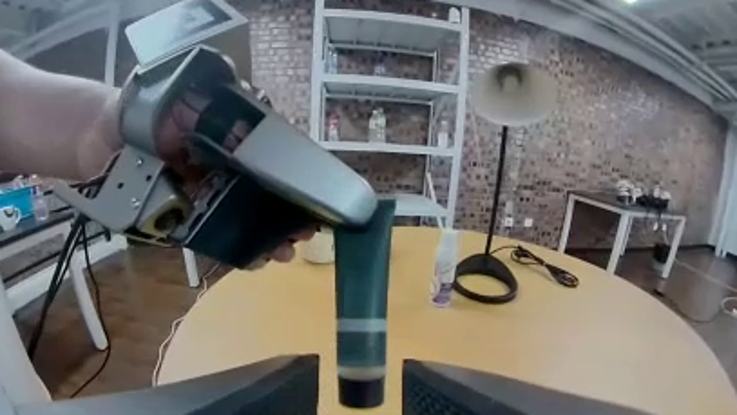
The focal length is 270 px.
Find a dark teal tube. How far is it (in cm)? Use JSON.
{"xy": [361, 296], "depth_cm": 13.2}
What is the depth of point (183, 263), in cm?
216.4
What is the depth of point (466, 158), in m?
2.413
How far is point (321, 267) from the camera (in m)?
0.622
